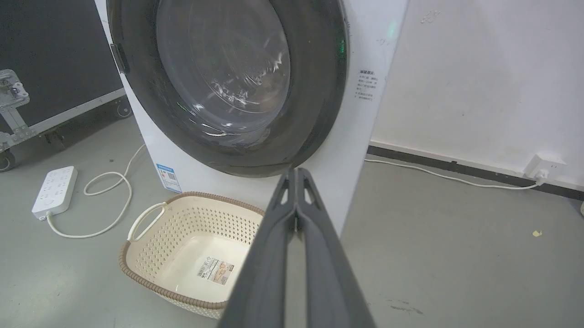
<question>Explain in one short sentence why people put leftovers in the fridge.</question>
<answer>The cold slows the growth of germs, so the food stays fresh longer.</answer>
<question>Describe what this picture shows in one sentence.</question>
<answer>A closed gripper points toward a white front-loading washing machine, with a cream plastic basket and a white power strip on the grey floor nearby.</answer>
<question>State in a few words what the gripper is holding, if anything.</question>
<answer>Nothing, it looks empty.</answer>
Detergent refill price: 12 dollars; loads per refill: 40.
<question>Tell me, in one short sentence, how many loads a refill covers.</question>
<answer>A refill covers 40 loads.</answer>
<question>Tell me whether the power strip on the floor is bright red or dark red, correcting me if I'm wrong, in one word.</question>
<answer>White</answer>
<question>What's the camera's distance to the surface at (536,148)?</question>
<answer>I'd estimate 79.1 centimeters.</answer>
